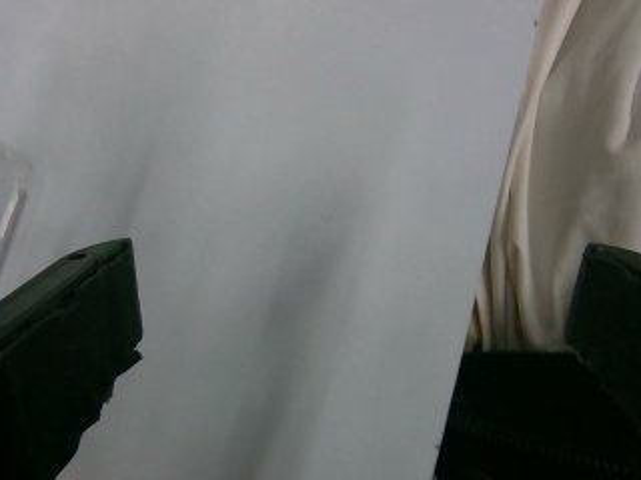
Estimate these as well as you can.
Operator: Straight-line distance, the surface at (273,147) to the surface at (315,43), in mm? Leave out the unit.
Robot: 51
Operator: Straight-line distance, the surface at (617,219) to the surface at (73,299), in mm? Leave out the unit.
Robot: 231
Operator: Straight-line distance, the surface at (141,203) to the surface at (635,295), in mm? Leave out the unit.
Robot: 160
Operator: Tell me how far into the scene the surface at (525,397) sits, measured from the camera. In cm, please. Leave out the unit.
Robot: 20.5
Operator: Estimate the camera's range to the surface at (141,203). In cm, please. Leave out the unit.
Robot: 17.2
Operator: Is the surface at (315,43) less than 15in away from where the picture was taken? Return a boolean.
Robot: true
